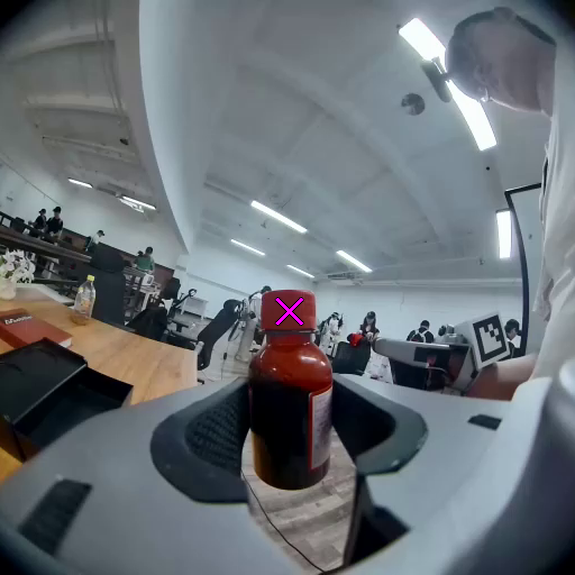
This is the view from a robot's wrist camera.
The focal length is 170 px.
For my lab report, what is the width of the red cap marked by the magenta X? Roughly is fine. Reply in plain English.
About 3cm across.

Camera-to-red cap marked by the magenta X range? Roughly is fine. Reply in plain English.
It's 10cm away.

